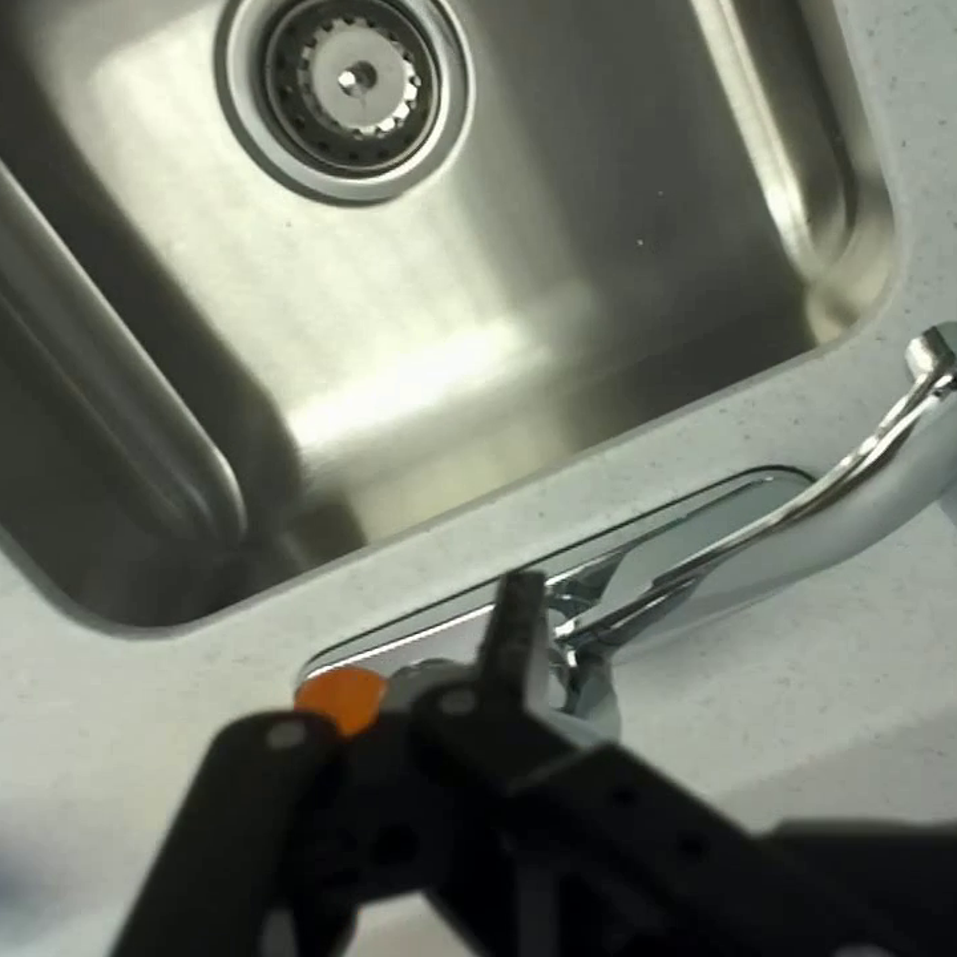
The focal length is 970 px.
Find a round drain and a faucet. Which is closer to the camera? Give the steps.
Round drain: at (343, 71), depth ~ 48.5 cm
Faucet: at (863, 500), depth ~ 26.2 cm
Depths: 26.2 < 48.5
Closer to the camera: faucet
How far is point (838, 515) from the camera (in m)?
0.268
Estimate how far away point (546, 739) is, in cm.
10.7
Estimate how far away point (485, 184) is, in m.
0.503
